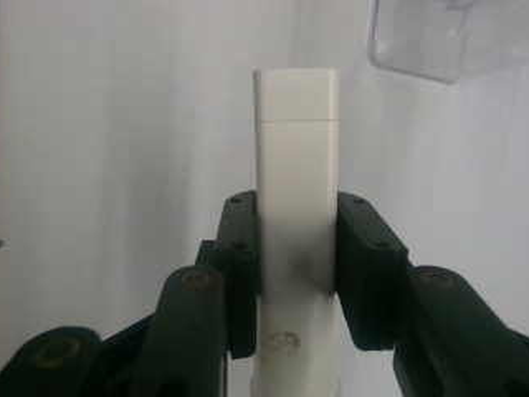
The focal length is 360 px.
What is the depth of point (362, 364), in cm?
20.4
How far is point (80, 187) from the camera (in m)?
0.154
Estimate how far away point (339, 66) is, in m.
0.179
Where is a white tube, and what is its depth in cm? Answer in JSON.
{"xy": [295, 91], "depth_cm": 7.1}
